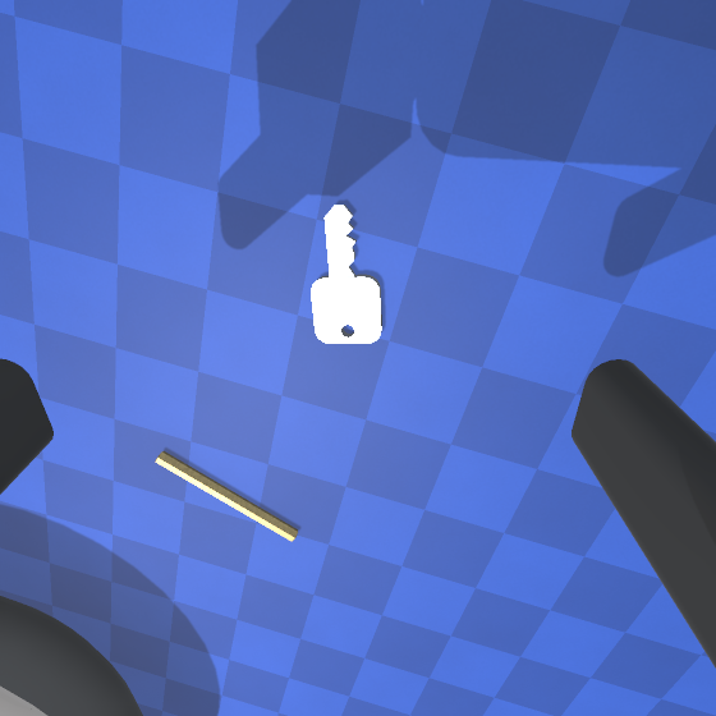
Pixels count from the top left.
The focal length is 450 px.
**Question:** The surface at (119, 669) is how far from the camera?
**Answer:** ~228 mm.

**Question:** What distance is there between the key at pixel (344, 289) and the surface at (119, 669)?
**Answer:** ~233 mm.

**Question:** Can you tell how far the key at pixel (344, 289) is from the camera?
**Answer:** ~131 mm.

